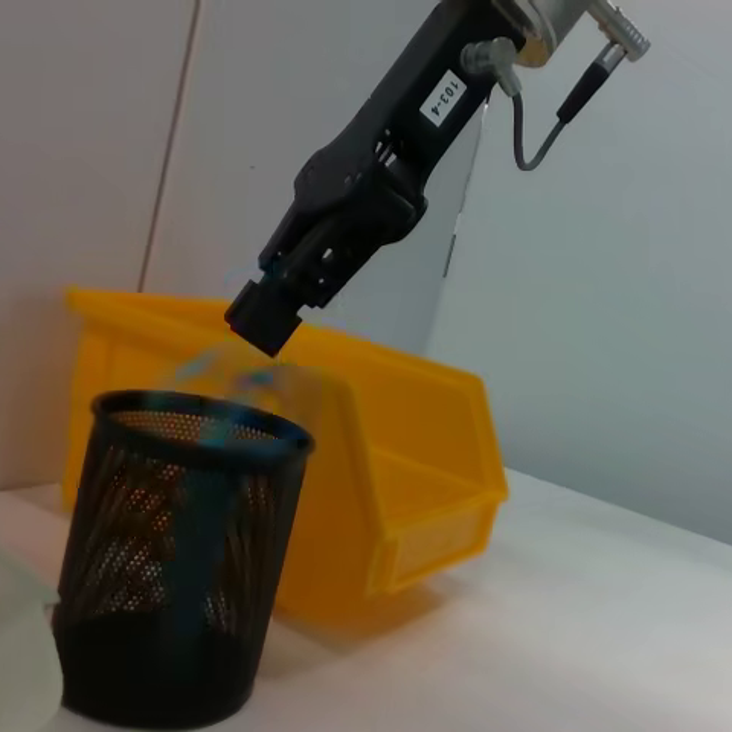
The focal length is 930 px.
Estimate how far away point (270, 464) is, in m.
0.33
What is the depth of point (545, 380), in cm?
92.5
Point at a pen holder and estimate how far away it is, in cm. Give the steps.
Position in the image: (180, 580)
Edge pixels: (67, 543), (278, 583)
Apparent size = sqrt((278 - 67)^2 + (583 - 543)^2) = 215 px
Physical size ≈ 7.7 cm
Depth = focal length * physical size / apparent size = 930 * 7.7 / 215 = 33.3 cm
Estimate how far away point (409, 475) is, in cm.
54.6
